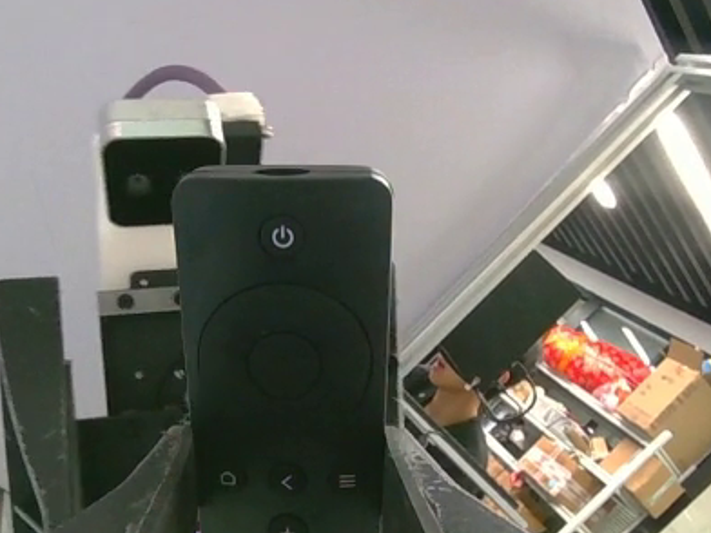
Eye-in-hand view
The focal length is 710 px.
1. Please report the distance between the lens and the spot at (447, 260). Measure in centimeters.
88.8
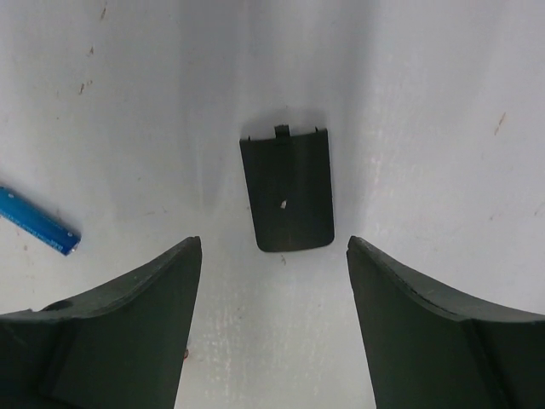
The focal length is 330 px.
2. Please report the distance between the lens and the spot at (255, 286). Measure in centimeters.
17.7
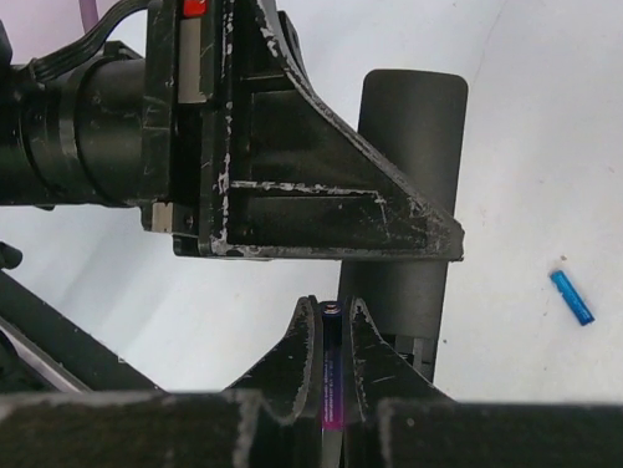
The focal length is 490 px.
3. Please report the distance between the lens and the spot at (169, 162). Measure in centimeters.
15.9
